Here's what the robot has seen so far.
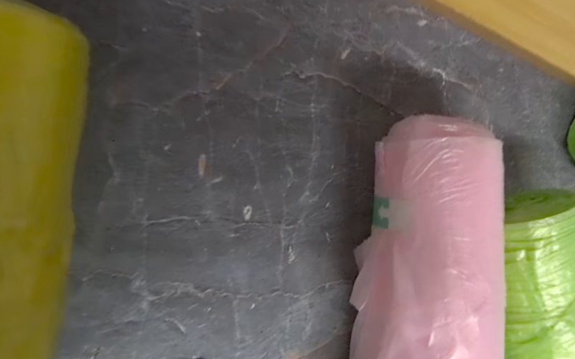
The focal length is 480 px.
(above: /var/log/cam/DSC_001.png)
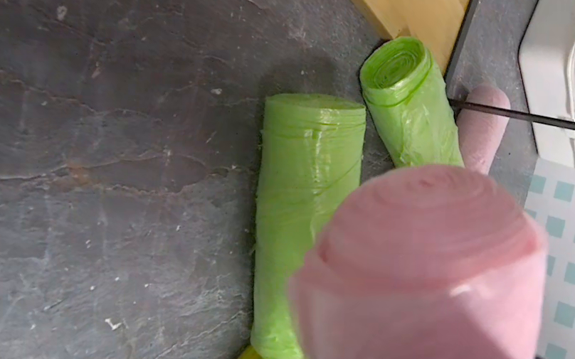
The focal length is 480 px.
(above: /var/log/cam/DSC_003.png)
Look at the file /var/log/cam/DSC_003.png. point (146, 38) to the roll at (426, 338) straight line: 18.0 centimeters
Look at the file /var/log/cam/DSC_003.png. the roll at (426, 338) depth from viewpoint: 6.7 centimeters
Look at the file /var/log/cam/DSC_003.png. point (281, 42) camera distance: 26.3 centimeters
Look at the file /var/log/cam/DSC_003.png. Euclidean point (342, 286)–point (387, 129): 25.6 centimeters
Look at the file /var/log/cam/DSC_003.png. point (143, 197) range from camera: 23.1 centimeters
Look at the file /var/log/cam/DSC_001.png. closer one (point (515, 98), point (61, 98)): Point (61, 98)
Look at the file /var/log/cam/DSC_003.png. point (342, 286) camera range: 7.0 centimeters
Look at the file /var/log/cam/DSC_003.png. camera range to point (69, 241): 21.5 centimeters
